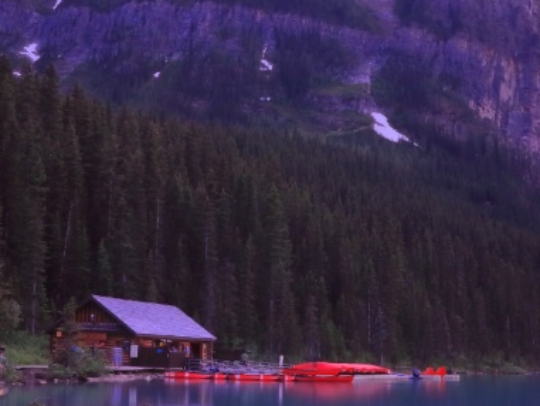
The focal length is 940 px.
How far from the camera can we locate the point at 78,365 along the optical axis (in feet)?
178

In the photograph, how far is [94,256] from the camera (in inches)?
3073

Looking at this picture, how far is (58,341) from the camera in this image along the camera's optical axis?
207 feet

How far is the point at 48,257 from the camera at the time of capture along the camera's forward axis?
76.5 m

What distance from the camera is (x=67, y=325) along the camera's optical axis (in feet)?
210

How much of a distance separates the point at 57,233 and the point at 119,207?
6208 millimetres

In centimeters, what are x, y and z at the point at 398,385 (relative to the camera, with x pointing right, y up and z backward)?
(948, -1343, -6899)

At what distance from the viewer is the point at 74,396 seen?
43195mm

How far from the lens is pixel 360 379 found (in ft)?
237

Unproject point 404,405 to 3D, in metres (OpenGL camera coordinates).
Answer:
(6.79, -10.22, -47.33)

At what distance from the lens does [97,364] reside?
55.8 metres

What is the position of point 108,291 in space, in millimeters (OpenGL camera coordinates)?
(-13038, -7177, -75998)

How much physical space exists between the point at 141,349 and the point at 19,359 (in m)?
10.5

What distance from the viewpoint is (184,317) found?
242 ft
